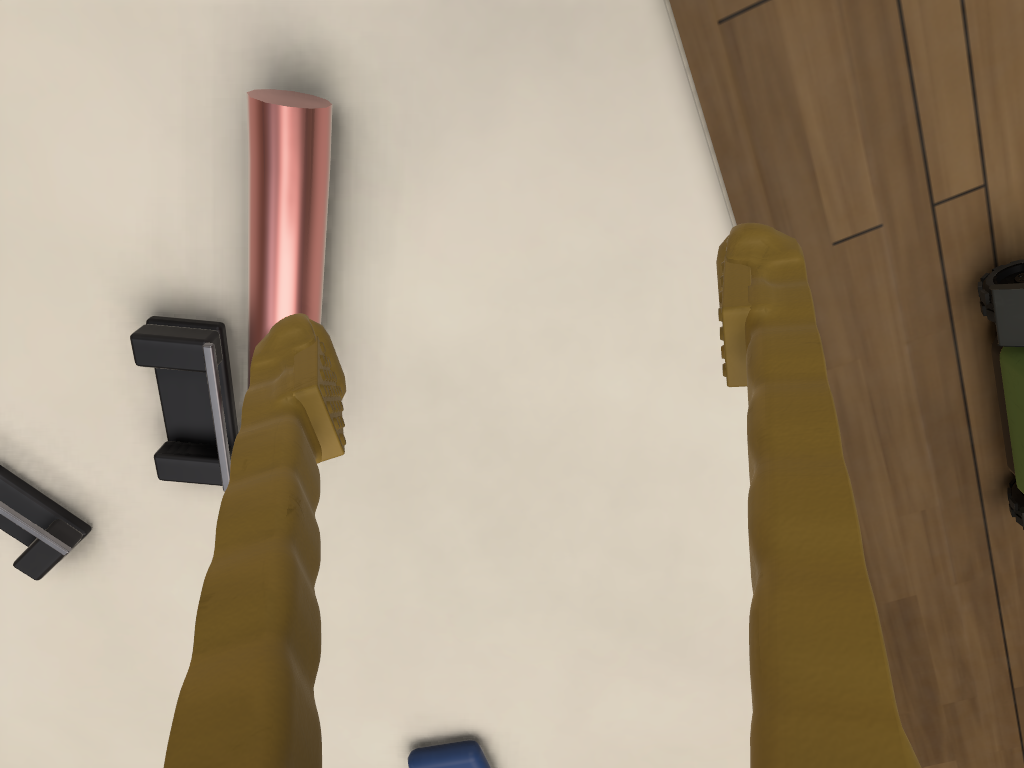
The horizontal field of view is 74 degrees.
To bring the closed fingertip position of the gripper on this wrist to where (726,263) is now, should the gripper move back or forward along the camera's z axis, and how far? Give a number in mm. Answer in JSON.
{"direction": "back", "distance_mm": 23}

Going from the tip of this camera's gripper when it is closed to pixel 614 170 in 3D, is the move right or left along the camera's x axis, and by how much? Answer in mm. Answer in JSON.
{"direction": "right", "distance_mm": 33}

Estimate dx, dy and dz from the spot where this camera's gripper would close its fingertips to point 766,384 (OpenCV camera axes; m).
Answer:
(0.038, 0.018, -0.065)

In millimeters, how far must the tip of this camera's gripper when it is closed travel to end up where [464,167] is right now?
88

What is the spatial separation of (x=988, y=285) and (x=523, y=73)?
1.00m

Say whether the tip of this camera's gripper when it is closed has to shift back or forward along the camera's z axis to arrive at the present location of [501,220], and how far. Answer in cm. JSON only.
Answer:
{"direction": "forward", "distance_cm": 7.2}

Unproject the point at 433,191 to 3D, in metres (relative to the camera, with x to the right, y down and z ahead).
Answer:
(-0.028, -0.069, 0.241)

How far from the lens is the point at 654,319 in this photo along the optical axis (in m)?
0.26

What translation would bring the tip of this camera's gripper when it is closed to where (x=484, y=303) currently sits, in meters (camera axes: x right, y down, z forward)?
(-0.013, -0.013, 0.087)

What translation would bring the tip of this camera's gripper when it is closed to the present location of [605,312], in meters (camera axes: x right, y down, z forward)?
(0.034, -0.010, 0.087)

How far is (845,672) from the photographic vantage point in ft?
0.20

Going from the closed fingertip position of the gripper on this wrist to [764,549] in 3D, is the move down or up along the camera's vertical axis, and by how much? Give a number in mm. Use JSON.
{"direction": "down", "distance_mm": 37}

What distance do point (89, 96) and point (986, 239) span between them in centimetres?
112.3

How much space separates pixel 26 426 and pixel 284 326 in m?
0.21

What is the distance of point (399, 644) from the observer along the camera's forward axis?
35.0 cm

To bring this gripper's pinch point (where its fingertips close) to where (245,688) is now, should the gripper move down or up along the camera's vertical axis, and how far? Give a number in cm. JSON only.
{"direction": "down", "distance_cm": 5.2}

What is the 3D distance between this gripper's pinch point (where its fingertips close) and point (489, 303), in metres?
0.09

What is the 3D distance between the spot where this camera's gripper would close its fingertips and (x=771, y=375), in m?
0.08

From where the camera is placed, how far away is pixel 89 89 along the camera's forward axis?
0.750 ft

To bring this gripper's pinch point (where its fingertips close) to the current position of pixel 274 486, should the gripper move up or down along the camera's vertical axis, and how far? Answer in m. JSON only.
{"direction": "down", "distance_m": 0.035}
